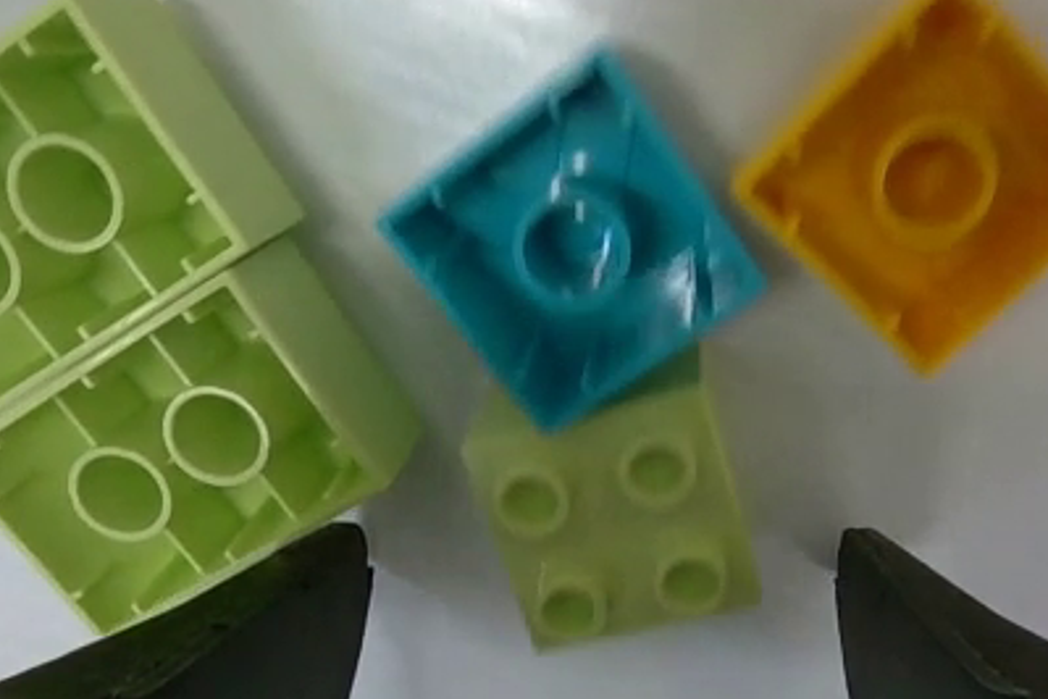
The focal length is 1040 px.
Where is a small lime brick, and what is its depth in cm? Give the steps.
Location: (610, 505)
Endpoints: (492, 528), (730, 475)
Apparent size = sqrt((730 - 492)**2 + (528 - 475)**2) = 244 px
Real size ~ 3.0 cm
Depth = focal length * real size / apparent size = 1040 * 3.0 / 244 = 12.8 cm
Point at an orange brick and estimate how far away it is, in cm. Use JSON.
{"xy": [938, 164], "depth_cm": 11.3}
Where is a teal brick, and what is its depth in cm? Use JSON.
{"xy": [573, 235], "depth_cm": 11.7}
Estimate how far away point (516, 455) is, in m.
0.127
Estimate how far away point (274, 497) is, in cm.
13.0
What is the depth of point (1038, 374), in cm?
14.0
